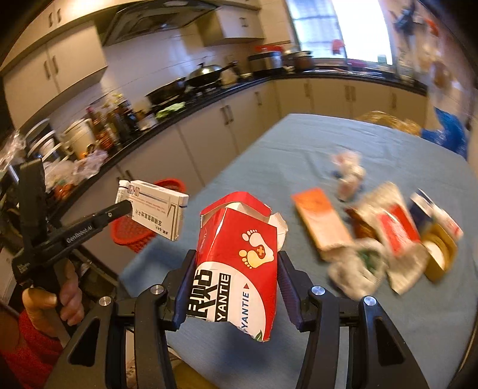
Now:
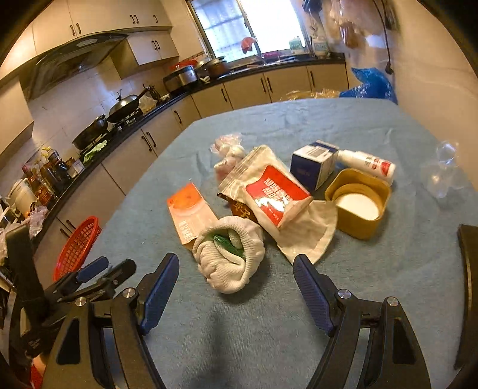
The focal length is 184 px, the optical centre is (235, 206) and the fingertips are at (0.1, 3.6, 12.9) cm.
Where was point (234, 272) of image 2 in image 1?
[369, 285]
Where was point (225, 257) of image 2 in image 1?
[362, 271]
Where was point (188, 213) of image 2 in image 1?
[320, 219]
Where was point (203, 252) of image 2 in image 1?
[349, 263]
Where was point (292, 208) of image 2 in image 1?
[408, 245]
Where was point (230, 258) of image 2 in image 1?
[365, 273]
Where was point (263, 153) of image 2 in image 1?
[393, 190]
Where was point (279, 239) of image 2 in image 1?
[392, 265]
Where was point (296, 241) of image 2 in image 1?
[399, 269]
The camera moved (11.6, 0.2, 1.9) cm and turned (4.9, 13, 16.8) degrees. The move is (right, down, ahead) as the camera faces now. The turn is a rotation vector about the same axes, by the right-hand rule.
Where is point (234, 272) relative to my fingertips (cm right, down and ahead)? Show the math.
Match in image 1: (369, 285)
Lens distortion: too large to triangulate
Depth: about 13.6 cm
Right of the camera: about -0.1 cm
Down from the camera: about 5.1 cm
From the fingertips = (right, down, depth) - fingertips = (-0.1, 5.1, 13.6) - (0.1, 3.6, 12.9) = (-0.2, 1.5, 0.7) cm
Between the fingers? maybe
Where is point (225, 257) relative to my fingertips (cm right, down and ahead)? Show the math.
Match in image 1: (362, 271)
Lens distortion: too large to triangulate
Depth: about 14.3 cm
Right of the camera = (x - centre x) * depth / focal length = (225 - 235) * 14.3 / 184 = -0.8 cm
Down from the camera = (y - centre y) * depth / focal length = (257 - 206) * 14.3 / 184 = 4.0 cm
From the fingertips = (right, down, depth) - fingertips = (-0.8, 4.0, 14.3) - (0.1, 3.6, 12.9) = (-0.9, 0.4, 1.4) cm
Between the fingers? maybe
